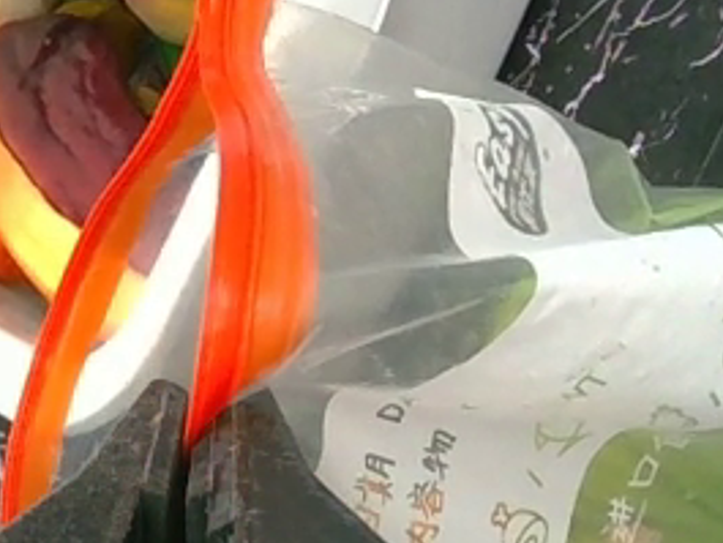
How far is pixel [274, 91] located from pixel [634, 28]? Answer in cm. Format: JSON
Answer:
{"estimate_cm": 33.6}
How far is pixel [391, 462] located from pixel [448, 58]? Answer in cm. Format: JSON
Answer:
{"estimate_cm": 30.3}
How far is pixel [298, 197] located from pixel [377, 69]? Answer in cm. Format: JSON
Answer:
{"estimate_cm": 5.2}
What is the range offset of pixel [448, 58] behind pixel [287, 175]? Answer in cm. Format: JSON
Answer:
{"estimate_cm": 30.9}
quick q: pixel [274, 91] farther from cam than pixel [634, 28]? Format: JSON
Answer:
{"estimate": false}
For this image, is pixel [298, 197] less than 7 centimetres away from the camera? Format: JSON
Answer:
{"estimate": false}
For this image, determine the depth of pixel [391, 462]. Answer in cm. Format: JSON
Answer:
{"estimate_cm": 16.0}
